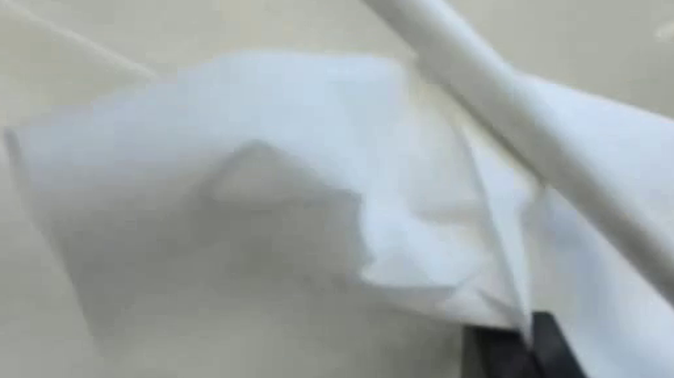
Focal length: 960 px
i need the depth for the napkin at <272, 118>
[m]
0.154
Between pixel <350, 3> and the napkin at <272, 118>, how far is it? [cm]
8.3
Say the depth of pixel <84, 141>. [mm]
153
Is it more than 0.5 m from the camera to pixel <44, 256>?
nope
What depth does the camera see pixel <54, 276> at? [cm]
21.6
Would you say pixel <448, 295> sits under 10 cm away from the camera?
nope
